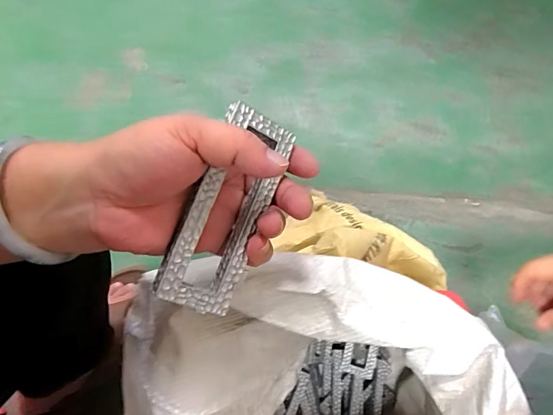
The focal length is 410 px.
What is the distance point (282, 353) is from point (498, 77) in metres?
0.690

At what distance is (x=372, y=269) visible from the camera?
0.302 meters

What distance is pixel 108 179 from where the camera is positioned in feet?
0.637

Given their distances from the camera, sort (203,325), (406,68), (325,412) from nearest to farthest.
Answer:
1. (203,325)
2. (325,412)
3. (406,68)

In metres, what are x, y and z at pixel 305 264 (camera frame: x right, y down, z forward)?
(0.020, 0.039, 0.277)

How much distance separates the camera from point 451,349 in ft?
0.979

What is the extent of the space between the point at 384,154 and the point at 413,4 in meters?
0.355

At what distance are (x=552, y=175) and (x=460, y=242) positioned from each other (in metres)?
0.217

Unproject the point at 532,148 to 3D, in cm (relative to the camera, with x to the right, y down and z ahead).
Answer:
(46.6, -10.8, 71.4)

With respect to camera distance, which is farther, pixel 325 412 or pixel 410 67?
pixel 410 67

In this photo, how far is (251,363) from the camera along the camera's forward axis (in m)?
0.319

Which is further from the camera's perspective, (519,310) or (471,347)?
(519,310)

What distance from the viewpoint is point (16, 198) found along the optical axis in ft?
0.668

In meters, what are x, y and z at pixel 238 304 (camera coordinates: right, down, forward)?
(-0.023, 0.059, 0.251)

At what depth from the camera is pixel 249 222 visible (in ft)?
0.759

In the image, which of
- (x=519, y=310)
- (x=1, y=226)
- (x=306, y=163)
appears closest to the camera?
(x=1, y=226)

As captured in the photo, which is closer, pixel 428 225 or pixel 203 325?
pixel 203 325

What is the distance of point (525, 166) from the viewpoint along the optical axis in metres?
0.705

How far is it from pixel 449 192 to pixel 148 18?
2.281 ft

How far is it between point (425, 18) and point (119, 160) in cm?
82.2

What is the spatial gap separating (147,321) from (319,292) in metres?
0.136

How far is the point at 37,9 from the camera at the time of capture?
0.902 meters

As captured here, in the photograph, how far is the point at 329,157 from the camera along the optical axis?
0.738 metres
